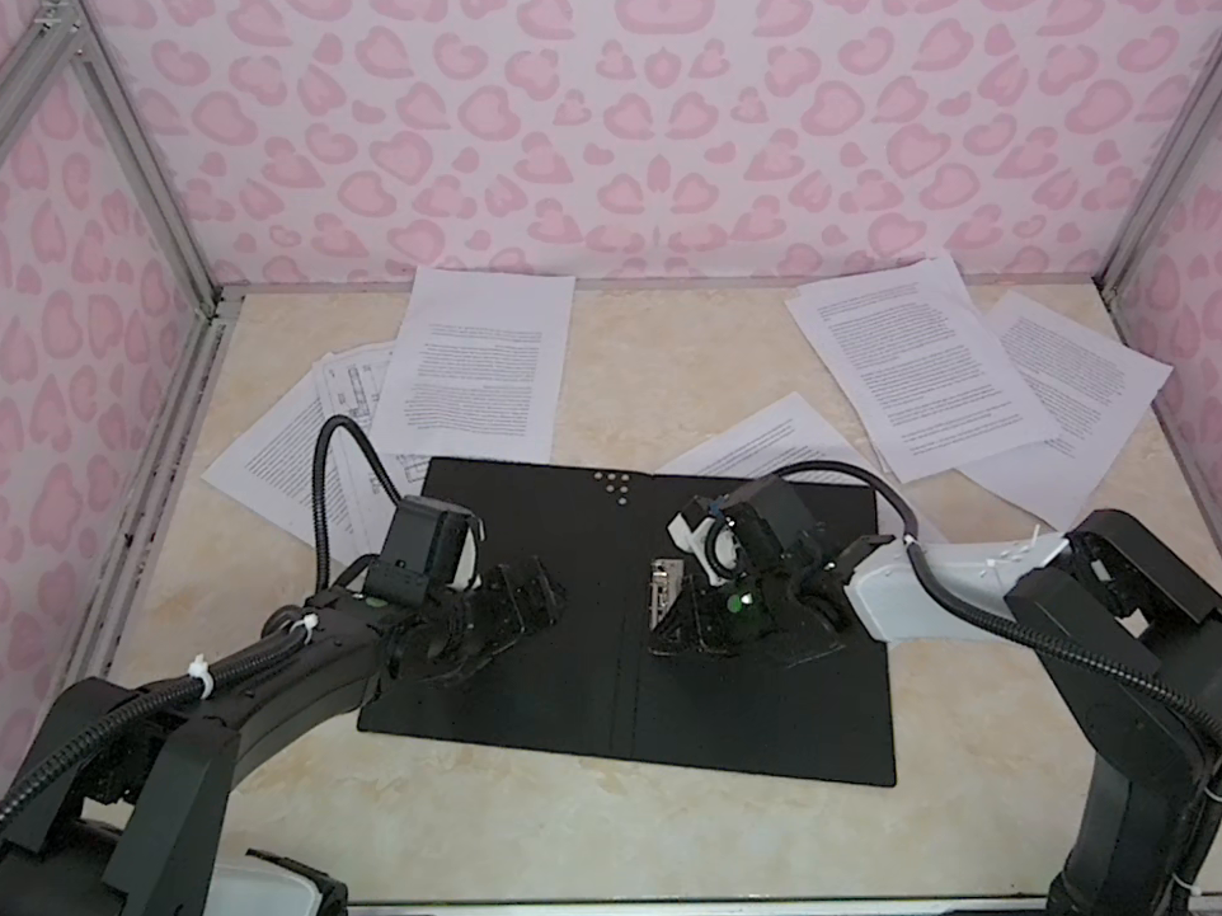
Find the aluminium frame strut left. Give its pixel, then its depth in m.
(31, 52), 0.891 m
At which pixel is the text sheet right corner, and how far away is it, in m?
(1100, 390), 1.118 m
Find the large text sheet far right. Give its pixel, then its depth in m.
(919, 360), 1.153 m
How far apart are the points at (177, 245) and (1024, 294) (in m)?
1.076
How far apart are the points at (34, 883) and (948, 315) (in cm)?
107.0
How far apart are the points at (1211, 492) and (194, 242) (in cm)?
125.1
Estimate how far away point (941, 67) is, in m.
1.033
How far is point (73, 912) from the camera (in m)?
0.425
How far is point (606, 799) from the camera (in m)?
0.834
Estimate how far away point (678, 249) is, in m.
1.231
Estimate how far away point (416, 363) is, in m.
1.155
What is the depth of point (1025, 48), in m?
1.018
